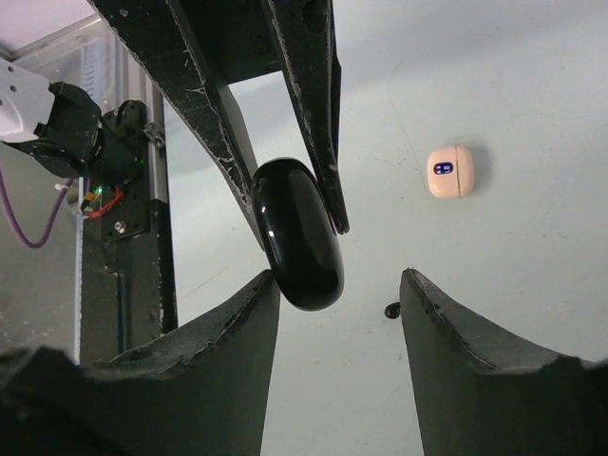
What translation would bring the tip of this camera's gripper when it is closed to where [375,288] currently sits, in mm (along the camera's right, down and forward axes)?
(60, 44, 262)

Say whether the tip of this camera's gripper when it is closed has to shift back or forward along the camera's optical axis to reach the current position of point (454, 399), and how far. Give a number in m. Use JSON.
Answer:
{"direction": "back", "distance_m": 0.073}

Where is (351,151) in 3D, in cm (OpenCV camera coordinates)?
(5.5, -8.7, 46.2)

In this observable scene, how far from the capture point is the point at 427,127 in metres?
0.435

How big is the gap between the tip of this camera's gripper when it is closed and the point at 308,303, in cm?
2.0

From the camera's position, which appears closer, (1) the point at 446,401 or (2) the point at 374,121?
(1) the point at 446,401

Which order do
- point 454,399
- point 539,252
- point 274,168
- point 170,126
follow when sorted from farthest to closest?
point 170,126
point 539,252
point 274,168
point 454,399

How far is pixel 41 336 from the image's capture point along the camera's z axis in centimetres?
55.3

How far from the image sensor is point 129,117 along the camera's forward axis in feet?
1.928

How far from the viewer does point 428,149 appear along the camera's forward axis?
428 mm

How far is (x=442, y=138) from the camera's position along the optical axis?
0.426 m

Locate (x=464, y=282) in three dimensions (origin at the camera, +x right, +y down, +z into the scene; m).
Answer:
(0.154, 0.052, 0.379)

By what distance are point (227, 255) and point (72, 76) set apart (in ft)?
1.428

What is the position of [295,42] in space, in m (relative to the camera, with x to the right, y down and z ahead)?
(-0.002, -0.056, 0.125)

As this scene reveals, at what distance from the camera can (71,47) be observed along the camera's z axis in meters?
0.703

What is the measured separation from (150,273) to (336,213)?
0.415 meters

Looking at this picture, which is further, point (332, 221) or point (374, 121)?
point (374, 121)

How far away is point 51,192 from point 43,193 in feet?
0.056

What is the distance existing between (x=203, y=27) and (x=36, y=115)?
361 millimetres

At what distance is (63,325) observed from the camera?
54.5 cm

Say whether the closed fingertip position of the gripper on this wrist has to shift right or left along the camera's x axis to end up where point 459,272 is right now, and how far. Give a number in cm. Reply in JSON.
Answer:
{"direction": "right", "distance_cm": 13.7}

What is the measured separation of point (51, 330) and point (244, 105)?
0.378m

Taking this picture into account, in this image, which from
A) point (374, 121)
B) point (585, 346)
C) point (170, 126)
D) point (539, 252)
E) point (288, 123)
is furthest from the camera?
point (170, 126)

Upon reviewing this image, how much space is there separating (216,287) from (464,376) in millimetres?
432

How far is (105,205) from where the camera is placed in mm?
558

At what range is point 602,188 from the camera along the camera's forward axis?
354 mm

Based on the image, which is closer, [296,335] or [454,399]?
[454,399]
